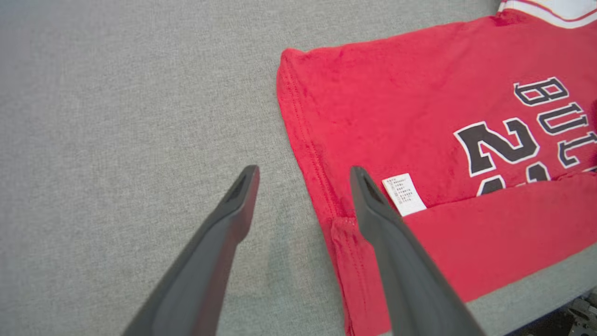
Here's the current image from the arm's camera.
(1) Locate any hem with one point.
Solution: x=305, y=169
(2) Pixel x=530, y=101 — depth in centimeters?
Solution: 21.8 cm
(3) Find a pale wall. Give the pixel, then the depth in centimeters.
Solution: I can't find the pale wall in this picture.
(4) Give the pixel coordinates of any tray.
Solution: I can't spot any tray.
